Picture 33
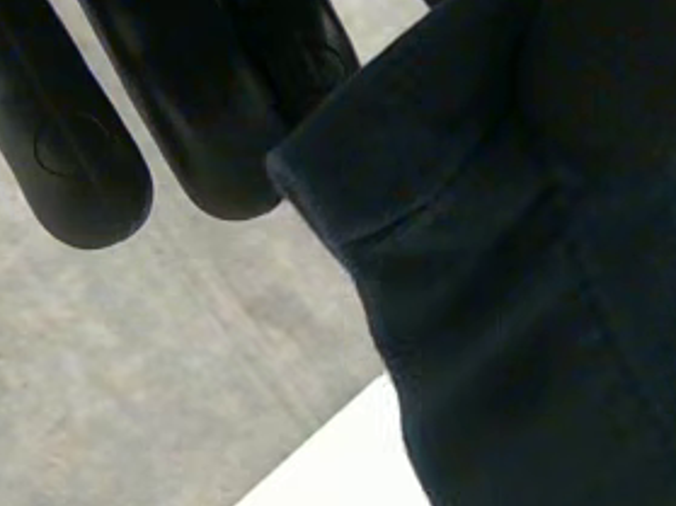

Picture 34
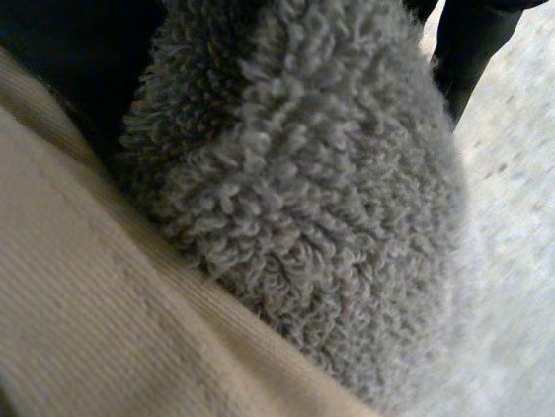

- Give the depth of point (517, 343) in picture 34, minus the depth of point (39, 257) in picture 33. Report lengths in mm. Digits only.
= -262
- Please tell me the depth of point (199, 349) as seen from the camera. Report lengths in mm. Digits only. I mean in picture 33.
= 757
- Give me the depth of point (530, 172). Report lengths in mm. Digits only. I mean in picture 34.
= 481
